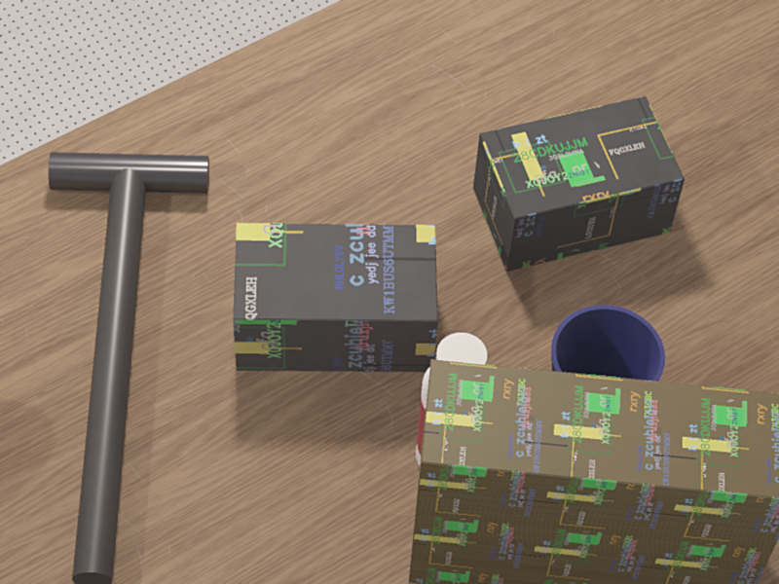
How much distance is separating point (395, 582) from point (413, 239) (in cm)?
22.5

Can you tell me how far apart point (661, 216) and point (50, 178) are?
1.395ft

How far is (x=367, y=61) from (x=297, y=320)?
0.278 m

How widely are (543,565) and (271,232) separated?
285 mm

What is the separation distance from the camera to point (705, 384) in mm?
1308

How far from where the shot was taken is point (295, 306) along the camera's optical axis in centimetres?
125.2

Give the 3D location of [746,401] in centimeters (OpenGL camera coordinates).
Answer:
(20.4, -6.3, -111.3)

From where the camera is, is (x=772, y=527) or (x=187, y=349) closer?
(x=772, y=527)

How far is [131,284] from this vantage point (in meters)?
1.310

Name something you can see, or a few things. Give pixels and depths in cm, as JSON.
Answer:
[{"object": "hammer", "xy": [115, 328], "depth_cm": 128.6}]

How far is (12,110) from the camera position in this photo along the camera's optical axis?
242.1 centimetres

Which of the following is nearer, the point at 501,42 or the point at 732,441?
the point at 732,441

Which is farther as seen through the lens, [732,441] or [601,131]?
[601,131]

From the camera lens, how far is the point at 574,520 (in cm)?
112.8

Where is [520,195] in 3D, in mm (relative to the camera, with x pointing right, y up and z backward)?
(88, 65, -1305)

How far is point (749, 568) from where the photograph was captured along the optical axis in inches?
45.68

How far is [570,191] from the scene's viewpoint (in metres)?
1.308

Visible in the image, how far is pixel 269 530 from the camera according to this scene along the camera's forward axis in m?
1.239
